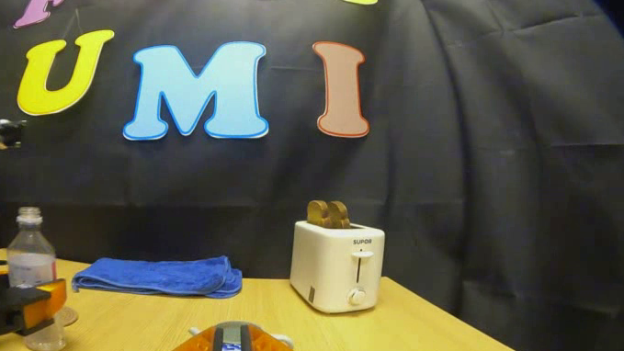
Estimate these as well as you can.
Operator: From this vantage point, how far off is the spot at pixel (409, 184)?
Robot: About 29.9 inches.
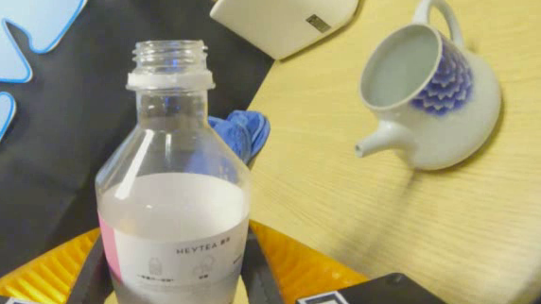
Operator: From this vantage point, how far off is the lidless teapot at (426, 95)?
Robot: About 5.3 inches.
